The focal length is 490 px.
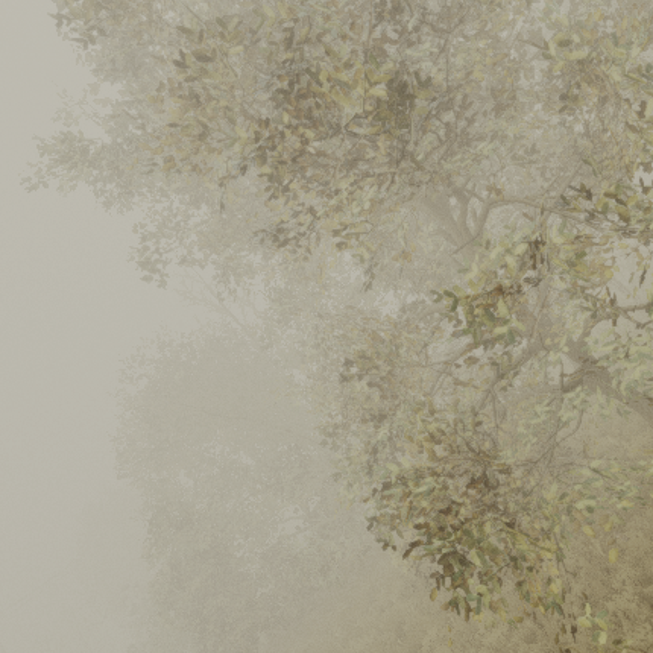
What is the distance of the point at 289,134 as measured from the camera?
4793 millimetres

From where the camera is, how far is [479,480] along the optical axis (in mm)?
5443

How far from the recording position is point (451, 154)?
22.5 feet

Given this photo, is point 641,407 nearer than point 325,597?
Yes

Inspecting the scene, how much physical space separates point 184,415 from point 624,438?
16.1 meters

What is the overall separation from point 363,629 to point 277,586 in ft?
24.3

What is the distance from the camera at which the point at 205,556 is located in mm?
19461

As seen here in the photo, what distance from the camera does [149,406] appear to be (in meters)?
21.0

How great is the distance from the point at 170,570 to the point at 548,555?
17.7 meters

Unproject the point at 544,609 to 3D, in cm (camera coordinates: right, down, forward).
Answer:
(245, 312, 548)

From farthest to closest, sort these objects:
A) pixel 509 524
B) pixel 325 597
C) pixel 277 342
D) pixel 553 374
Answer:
pixel 325 597, pixel 553 374, pixel 277 342, pixel 509 524

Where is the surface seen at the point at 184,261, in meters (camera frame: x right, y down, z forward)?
(-2.96, -1.44, 10.64)

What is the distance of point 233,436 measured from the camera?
18844 millimetres

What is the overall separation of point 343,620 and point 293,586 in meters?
4.83

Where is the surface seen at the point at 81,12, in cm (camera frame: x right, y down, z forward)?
(-281, -366, 565)

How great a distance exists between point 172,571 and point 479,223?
1778 centimetres

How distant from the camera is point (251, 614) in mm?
19258

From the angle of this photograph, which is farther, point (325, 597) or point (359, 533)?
point (325, 597)

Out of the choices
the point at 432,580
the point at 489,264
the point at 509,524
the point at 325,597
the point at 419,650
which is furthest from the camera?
the point at 325,597

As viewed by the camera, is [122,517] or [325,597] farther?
[122,517]

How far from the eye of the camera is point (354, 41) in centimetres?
466

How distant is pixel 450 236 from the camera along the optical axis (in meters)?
10.0

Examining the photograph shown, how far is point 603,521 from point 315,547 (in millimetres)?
14320
